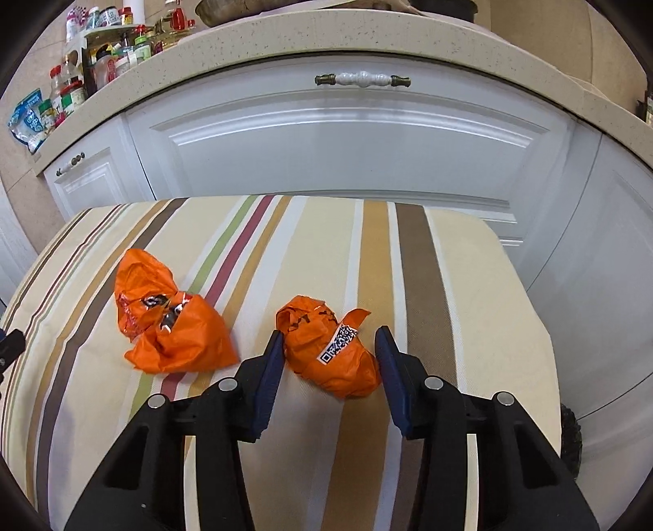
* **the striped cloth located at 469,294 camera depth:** 16.0 cm
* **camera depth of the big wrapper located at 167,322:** 11.4 cm
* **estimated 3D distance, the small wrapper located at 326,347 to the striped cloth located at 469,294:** 11.7 cm
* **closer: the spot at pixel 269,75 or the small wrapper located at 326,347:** The small wrapper located at 326,347
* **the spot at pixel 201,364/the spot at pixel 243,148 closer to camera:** The spot at pixel 201,364
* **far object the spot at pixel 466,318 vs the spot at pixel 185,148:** The spot at pixel 185,148
